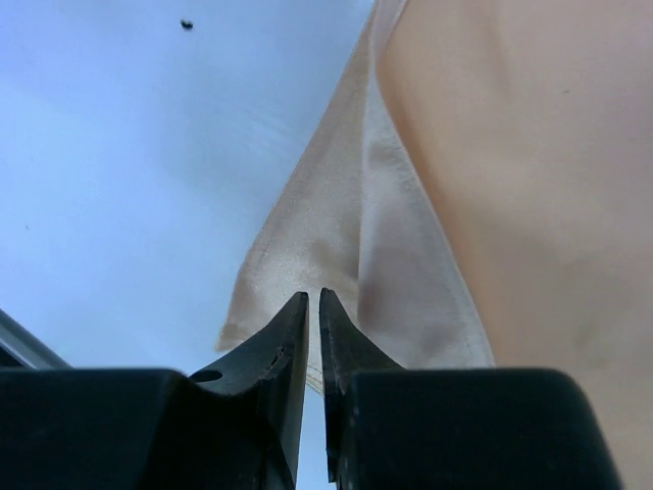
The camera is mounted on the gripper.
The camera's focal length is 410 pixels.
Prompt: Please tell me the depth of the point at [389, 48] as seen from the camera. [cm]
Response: 12.9 centimeters

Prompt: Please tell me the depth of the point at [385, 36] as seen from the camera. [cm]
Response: 12.8 centimeters

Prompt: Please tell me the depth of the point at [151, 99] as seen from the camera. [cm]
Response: 17.7 centimeters

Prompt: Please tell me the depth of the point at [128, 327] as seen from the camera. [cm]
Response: 25.2 centimeters

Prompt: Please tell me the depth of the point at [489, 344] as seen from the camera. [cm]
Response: 15.1 centimeters

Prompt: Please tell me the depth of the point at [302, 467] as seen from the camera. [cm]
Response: 23.1 centimeters

